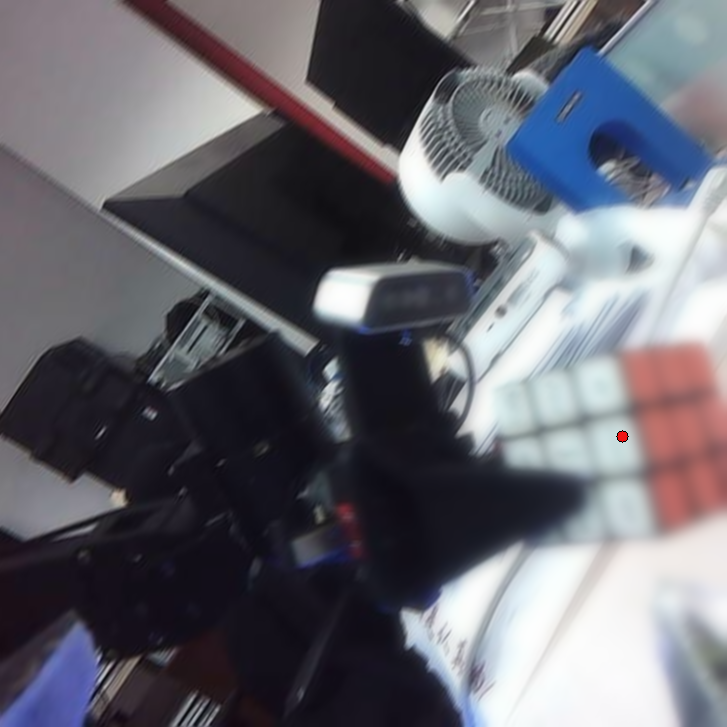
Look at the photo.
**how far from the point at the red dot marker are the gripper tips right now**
152 mm.

